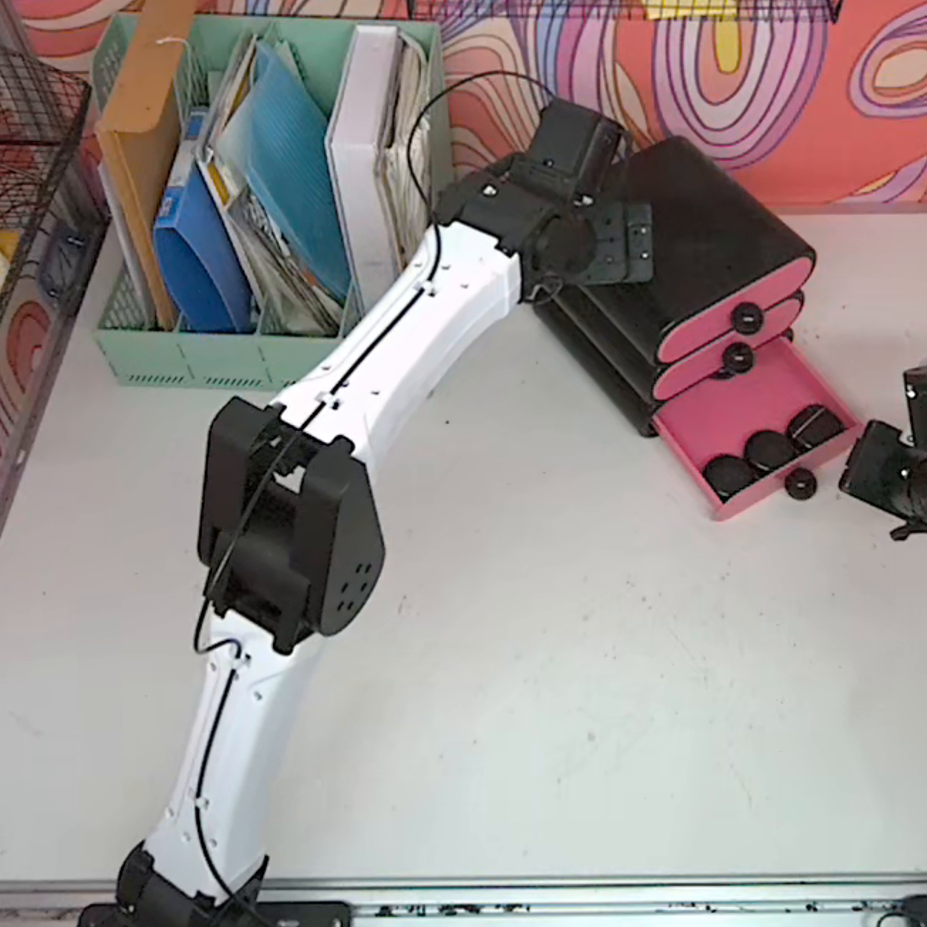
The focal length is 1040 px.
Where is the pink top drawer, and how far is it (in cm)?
(747, 314), 92.9 cm
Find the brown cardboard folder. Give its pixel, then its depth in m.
(141, 144), 0.823 m
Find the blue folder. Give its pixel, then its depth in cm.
(205, 270), 94.9 cm
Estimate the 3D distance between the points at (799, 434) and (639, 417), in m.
0.156
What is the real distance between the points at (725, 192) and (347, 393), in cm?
54.4
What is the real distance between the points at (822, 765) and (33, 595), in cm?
70.1
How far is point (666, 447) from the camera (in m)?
0.999
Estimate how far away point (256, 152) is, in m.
0.919
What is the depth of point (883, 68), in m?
1.122
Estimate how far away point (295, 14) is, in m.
1.064
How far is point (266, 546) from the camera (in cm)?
58.4
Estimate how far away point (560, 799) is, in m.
0.832
